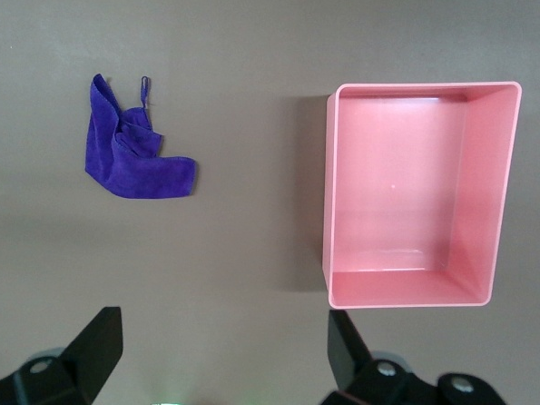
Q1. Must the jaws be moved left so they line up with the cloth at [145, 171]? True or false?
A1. True

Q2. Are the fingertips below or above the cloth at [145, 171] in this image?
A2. Below

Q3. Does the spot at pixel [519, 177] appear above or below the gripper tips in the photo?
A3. Above

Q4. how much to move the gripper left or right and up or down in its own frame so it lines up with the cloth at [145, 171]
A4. Left 0.153 metres and up 0.041 metres

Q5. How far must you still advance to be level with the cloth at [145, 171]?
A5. 0.401 metres

